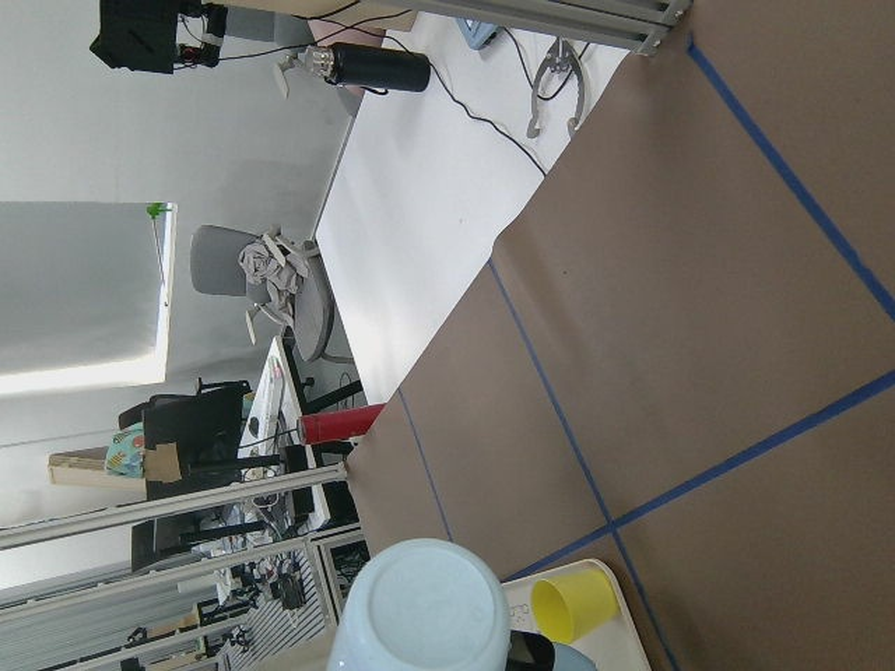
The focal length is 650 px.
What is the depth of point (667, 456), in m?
0.685
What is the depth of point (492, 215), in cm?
109.6
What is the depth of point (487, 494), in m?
1.003
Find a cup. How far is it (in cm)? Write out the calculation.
Position in the image: (574, 601)
Edges: (534, 617), (614, 593)
Size in the image = √((614 - 534)² + (617 - 593)²) = 84 px
Actual size ≈ 9.9 cm
Distance from the camera = focal length × actual size / size in the image = 650 × 9.9 / 84 = 76.6 cm
